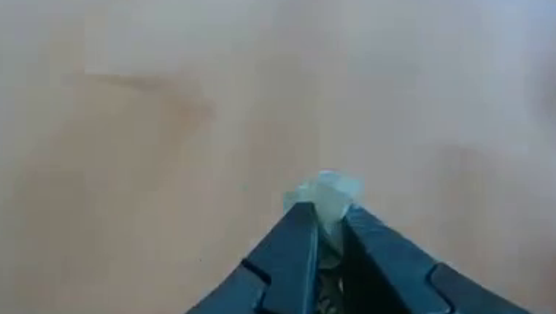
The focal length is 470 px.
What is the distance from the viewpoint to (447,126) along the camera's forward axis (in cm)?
18.0

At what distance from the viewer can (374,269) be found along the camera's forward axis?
7.5 centimetres

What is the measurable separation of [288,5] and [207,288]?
0.364 feet

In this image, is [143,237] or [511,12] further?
[511,12]

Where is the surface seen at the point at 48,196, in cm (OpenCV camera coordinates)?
(-6.7, 1.1, 14.0)

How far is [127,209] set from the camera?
0.143 meters

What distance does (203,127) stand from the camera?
15.9cm

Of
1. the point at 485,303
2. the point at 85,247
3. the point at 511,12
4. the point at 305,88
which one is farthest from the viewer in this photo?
the point at 511,12

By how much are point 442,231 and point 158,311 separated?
0.096m

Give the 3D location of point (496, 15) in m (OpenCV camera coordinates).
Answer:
(0.099, -0.064, 0.209)

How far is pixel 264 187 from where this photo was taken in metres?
0.155

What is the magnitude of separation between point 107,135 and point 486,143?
5.40 inches

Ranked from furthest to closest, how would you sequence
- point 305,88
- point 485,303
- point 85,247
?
point 305,88 > point 85,247 > point 485,303

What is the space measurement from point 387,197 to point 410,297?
101 millimetres

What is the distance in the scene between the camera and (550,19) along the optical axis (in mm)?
216

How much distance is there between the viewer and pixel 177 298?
13.7 centimetres

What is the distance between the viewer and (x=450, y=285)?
68mm

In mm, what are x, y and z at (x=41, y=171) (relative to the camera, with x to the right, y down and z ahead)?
(-70, 4, 143)

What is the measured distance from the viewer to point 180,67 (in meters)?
0.166

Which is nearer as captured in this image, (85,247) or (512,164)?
(85,247)

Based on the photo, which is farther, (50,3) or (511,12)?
(511,12)

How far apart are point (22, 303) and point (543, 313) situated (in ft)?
0.529
